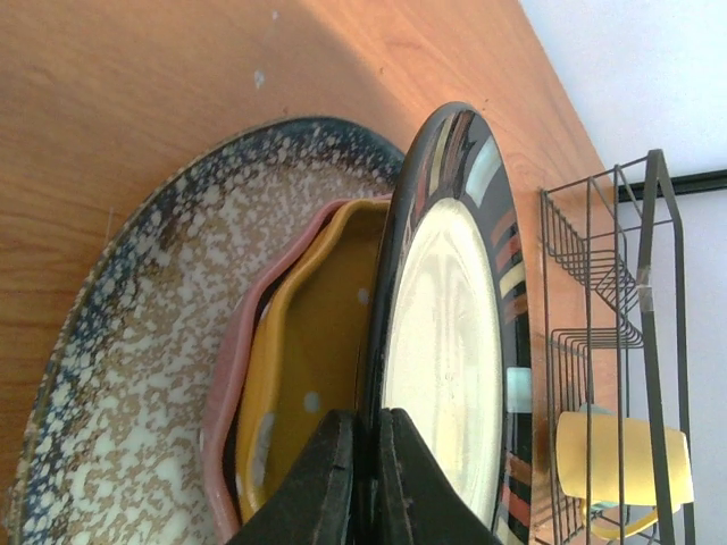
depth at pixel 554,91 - 0.58 meters.
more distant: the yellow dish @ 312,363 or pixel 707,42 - Pixel 707,42.
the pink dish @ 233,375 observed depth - 0.13 meters.
